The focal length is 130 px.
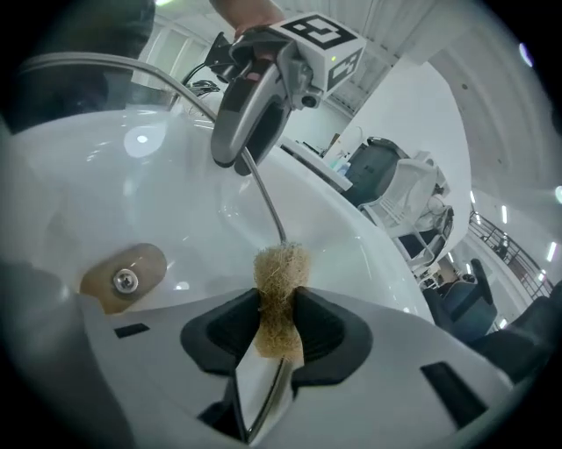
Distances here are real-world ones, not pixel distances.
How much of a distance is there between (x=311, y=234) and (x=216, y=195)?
0.149m

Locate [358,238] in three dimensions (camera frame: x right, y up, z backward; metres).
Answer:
(0.116, -0.025, -0.175)

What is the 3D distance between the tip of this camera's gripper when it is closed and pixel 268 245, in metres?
0.094

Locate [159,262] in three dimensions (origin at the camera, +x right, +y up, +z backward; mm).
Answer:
(-95, -32, -81)

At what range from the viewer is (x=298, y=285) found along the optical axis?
0.095 metres

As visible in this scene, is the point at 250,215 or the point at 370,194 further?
the point at 370,194

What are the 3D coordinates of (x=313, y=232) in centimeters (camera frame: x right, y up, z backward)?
(5.4, -1.7, -20.2)

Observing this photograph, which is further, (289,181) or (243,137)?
(289,181)

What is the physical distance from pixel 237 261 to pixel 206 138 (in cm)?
15.0

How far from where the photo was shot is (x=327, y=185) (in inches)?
10.56

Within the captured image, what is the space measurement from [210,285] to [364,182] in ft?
4.325

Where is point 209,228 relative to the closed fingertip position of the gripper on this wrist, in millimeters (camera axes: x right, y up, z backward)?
(-81, 45, -50)

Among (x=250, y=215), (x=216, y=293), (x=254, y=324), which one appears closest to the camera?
(x=254, y=324)

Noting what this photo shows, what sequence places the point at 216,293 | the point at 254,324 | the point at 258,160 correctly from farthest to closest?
the point at 258,160, the point at 216,293, the point at 254,324

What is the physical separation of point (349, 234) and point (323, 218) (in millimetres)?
45

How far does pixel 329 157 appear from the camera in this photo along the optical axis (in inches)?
57.36

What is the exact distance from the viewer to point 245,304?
0.078 m

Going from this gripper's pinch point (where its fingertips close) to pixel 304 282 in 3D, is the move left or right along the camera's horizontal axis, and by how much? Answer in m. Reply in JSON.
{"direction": "right", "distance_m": 0.027}

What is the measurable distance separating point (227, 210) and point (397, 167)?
115.6cm

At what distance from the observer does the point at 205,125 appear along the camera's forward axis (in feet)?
0.390

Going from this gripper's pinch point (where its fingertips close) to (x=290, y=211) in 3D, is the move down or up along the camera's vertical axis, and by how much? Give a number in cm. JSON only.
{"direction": "up", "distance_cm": 6.8}

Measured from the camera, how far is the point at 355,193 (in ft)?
3.635

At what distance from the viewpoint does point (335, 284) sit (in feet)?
0.480

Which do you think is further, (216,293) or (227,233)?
(227,233)

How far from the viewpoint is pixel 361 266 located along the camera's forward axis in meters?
0.144

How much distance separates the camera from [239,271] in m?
0.152

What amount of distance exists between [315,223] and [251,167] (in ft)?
0.406
